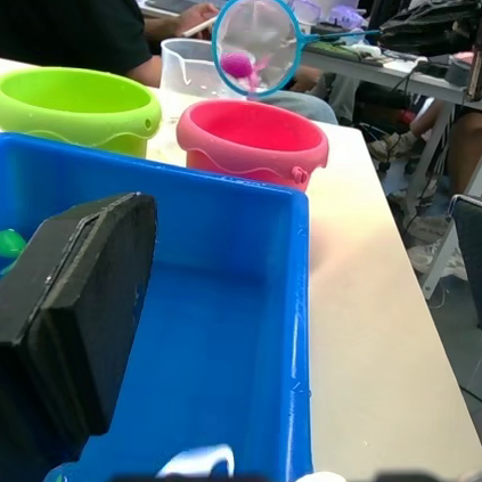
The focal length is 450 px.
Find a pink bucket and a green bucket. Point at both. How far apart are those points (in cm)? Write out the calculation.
Pink bucket: pixel (266, 136), depth ≈ 36.8 cm
Green bucket: pixel (41, 109), depth ≈ 27.6 cm
Offset across the image ≈ 13.7 cm
Depth offset = 36.8 − 27.6 = 9.2 cm
Straight-line distance = √(offset across the image² + depth offset²) = √(13.7² + 9.2²) = 16.5 cm
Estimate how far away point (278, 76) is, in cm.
37.6
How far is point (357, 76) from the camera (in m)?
1.10
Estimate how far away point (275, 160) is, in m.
0.29
